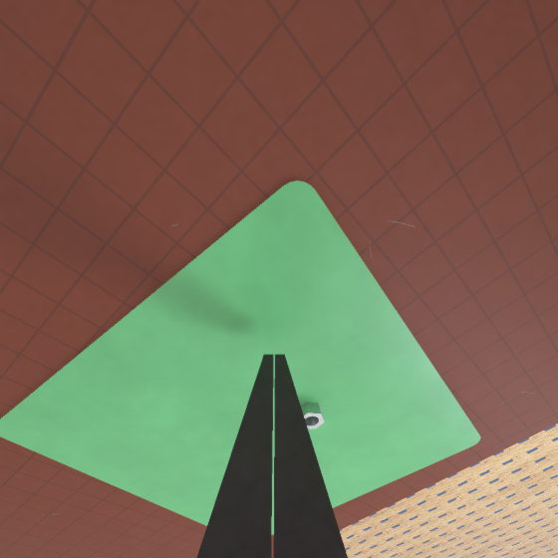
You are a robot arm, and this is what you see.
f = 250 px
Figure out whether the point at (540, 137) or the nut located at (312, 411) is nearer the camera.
That would be the point at (540, 137).
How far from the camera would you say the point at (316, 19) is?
That's 11 cm.
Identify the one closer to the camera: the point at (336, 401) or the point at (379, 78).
The closer one is the point at (379, 78).
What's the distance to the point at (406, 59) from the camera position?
Roughly 11 cm from the viewpoint.
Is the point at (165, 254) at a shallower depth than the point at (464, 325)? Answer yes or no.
yes
